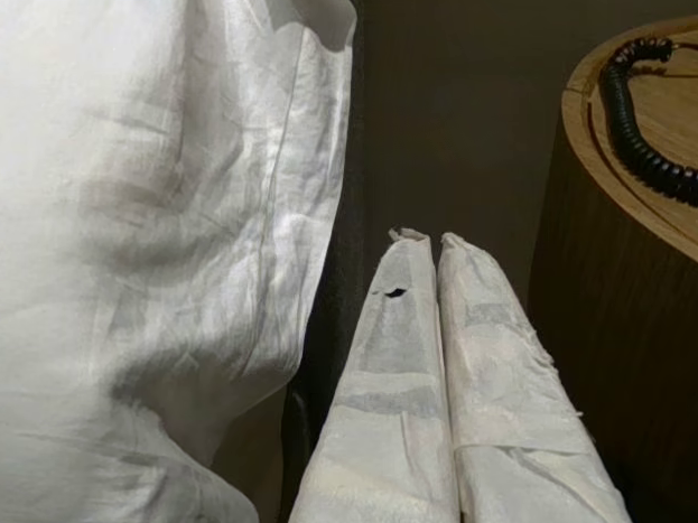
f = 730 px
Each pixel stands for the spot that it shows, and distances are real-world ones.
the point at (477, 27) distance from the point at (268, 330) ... 474 mm
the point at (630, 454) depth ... 420 mm
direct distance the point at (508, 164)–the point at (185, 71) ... 530 mm
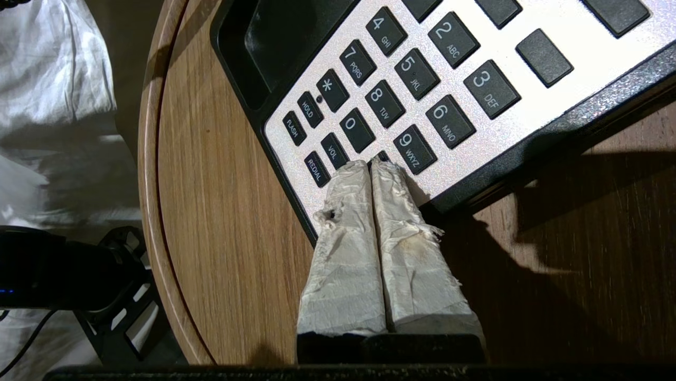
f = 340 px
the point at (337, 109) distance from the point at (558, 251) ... 105 mm
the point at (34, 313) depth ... 546 mm
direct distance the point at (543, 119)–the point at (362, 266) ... 67 mm
